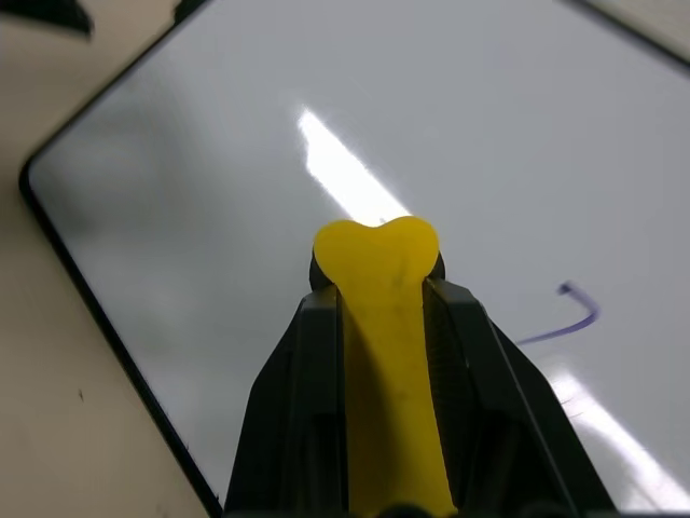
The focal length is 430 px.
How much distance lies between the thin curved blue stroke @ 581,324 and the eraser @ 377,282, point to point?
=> 7.1 cm
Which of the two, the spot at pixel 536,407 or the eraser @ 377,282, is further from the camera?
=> the eraser @ 377,282
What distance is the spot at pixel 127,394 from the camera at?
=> 15.1 cm
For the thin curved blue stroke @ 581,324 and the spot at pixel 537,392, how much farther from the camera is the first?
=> 6.3 cm
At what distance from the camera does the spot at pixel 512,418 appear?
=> 6.1 cm
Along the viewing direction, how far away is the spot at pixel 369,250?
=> 10.3 cm
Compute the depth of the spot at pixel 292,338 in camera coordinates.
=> 7.6 cm
